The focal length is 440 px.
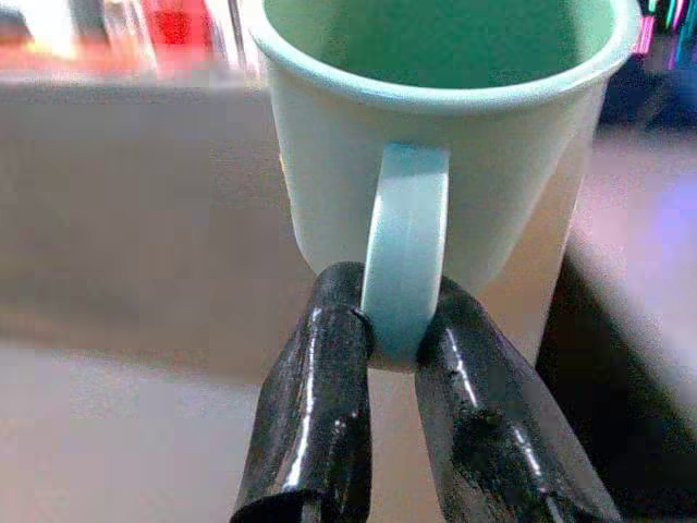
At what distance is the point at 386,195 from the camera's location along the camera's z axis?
7.6cm

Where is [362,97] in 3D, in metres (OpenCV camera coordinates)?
(0.002, -0.027, 0.075)

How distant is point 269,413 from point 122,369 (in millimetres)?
304

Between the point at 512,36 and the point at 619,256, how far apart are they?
13.5cm

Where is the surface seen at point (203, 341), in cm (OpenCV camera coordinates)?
(-9.2, 5.5, 28.1)

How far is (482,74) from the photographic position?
15.1cm

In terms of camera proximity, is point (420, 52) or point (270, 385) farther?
point (420, 52)

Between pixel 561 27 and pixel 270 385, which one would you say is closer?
pixel 270 385

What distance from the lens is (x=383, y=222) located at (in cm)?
7.4

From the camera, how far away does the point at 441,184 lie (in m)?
0.076

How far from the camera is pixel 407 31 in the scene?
0.154m

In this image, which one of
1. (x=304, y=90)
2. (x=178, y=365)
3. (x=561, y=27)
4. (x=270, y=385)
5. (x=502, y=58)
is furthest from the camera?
(x=178, y=365)

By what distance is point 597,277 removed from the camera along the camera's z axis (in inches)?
7.97

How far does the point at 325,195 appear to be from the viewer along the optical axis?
108 millimetres

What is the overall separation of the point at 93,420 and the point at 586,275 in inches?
14.46

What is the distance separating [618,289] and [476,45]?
0.119 metres

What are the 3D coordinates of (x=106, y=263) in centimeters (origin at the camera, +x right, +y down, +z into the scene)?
(-14.8, 0.5, 27.2)

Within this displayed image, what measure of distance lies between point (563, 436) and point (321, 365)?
0.110 ft

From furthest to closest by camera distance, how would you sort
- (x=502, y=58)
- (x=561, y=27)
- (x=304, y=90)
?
1. (x=502, y=58)
2. (x=561, y=27)
3. (x=304, y=90)

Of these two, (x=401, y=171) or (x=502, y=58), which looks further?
(x=502, y=58)

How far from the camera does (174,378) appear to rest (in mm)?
308

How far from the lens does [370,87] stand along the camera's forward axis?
0.074m
